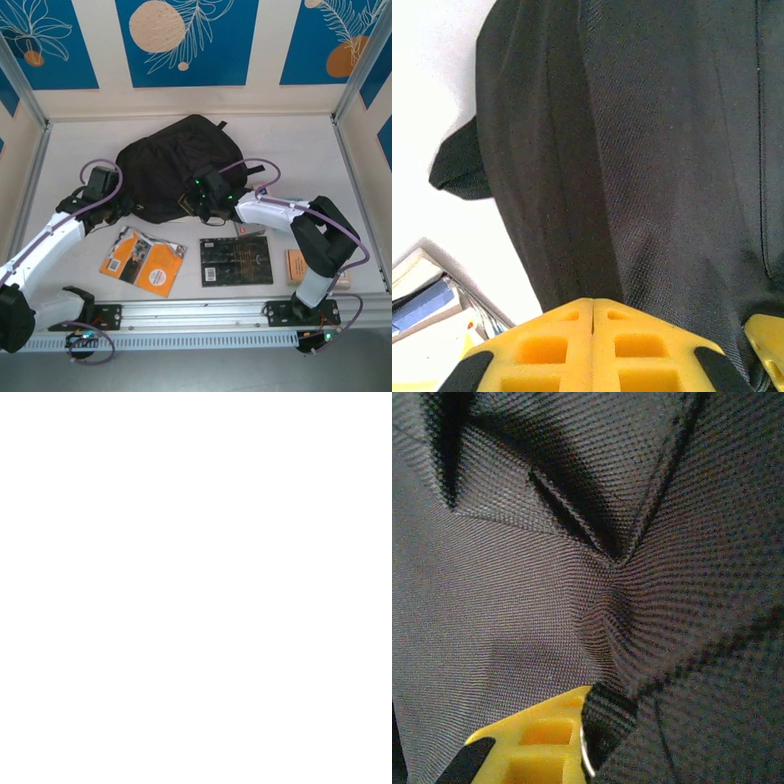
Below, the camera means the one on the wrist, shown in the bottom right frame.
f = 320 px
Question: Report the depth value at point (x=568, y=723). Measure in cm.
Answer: 7.1cm.

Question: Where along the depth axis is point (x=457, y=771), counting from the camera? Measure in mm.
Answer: 55mm.

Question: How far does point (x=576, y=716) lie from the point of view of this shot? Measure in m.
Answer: 0.073m.

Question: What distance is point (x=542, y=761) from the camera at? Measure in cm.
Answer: 5.9cm.

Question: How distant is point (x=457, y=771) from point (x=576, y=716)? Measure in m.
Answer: 0.026m.

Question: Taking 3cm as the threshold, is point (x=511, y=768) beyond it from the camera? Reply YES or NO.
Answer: YES.

